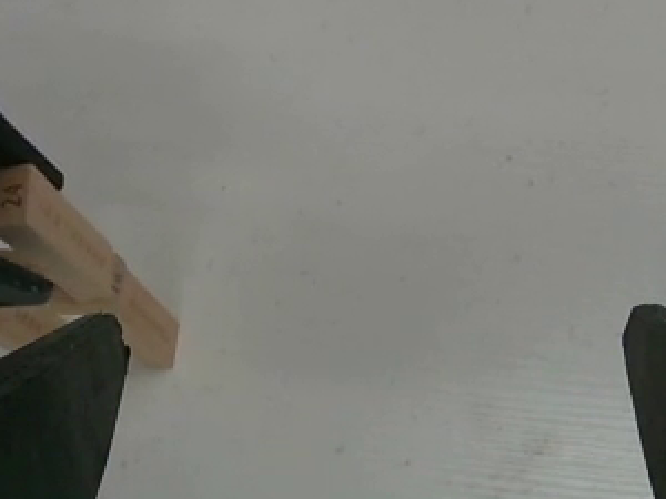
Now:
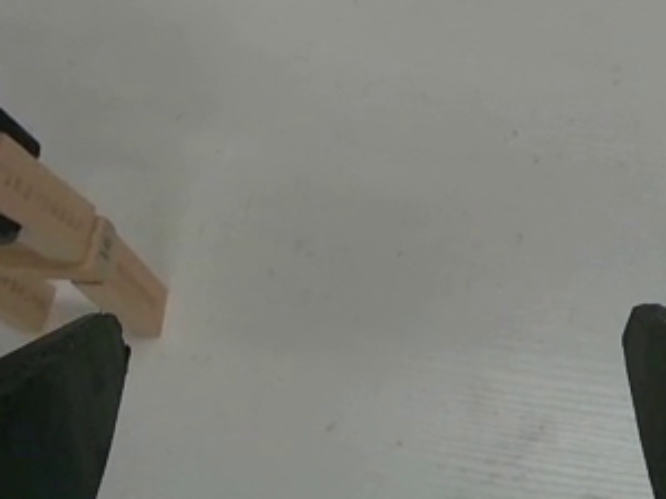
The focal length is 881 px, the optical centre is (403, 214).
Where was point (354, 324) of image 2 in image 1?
[359, 349]
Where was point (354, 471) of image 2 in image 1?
[364, 491]
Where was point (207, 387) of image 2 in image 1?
[220, 415]
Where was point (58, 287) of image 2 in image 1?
hidden
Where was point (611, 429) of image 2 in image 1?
[613, 440]
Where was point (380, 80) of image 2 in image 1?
[377, 114]
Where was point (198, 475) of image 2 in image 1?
out of view
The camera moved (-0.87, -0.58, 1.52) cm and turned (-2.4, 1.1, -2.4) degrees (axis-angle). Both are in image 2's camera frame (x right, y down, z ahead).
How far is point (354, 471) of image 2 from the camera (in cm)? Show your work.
Same point in image 1: (364, 491)
Lens distortion: small
With the camera's turn undone = (364, 491) rotated by (2.4, -1.1, 2.4) degrees = (337, 449)
Parallax in y = 449 - 471 = -22 px
Pixels from centre = 449 - 214 = 235 px
Depth = (focal length * move down - pixels from centre * move ahead) / parallax = (881 * (-0.58) - 235 * 1.52) / (-22) = (-510.98 - 357.2) / (-22) = -868.18 / (-22) = 39.5 cm
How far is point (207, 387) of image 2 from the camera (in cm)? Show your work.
Same point in image 1: (220, 415)
Lens distortion: small
With the camera's turn undone = (220, 415) rotated by (2.4, -1.1, 2.4) degrees = (196, 369)
Parallax in y = 369 - 387 = -18 px
Pixels from centre = 369 - 214 = 155 px
Depth = (focal length * move down - pixels from centre * move ahead) / parallax = (881 * (-0.58) - 155 * 1.52) / (-18) = (-510.98 - 235.6) / (-18) = -746.58 / (-18) = 41.5 cm
